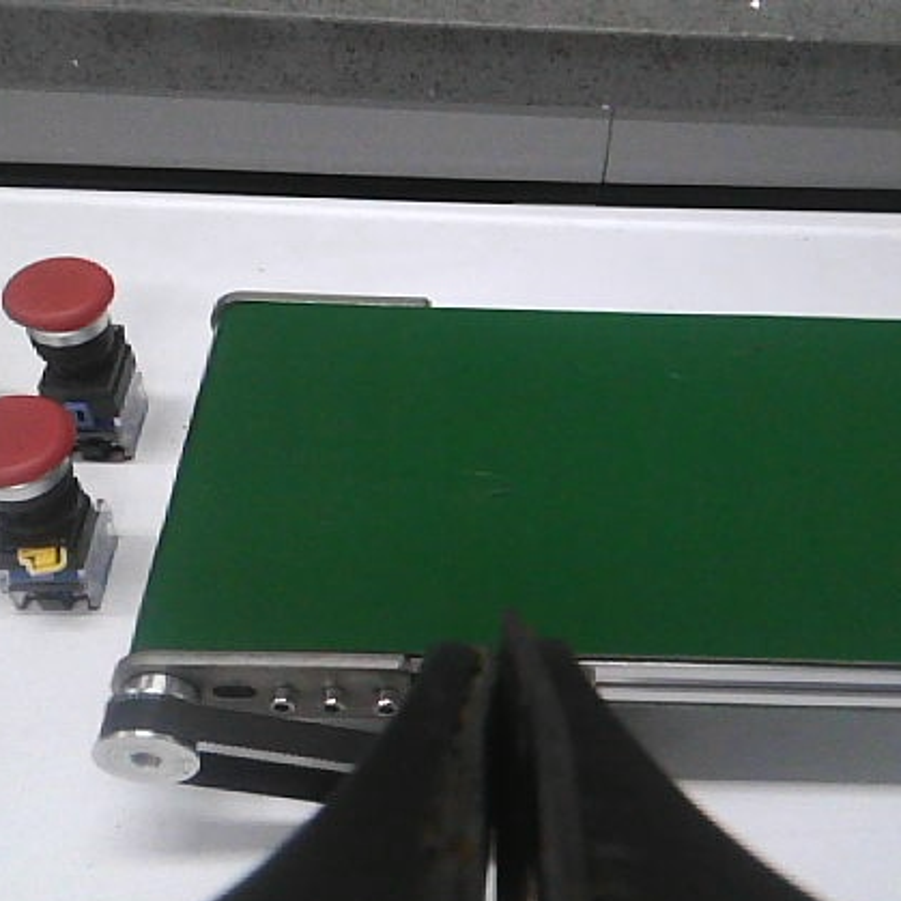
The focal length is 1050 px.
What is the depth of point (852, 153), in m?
0.542
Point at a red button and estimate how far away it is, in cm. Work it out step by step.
Pixel: (54, 295)
Edge pixels: (3, 294), (112, 294)
Size in the image = 112 − 3 = 109 px
Actual size ≈ 3.7 cm
Depth = focal length × actual size / size in the image = 1050 × 3.7 / 109 = 35.6 cm
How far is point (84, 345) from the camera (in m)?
0.385
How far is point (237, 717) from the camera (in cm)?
28.1
